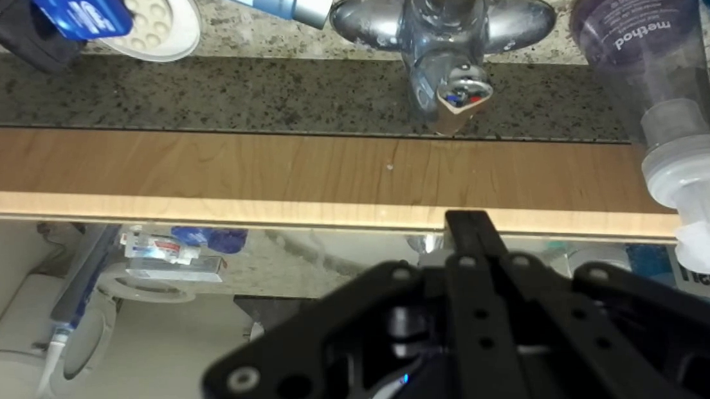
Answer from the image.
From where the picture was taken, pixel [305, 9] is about three hundred fifteen millimetres away.
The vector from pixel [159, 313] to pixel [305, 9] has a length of two thousand two hundred fifty-two millimetres.
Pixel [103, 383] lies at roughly two thousand one hundred twelve millimetres from the camera.
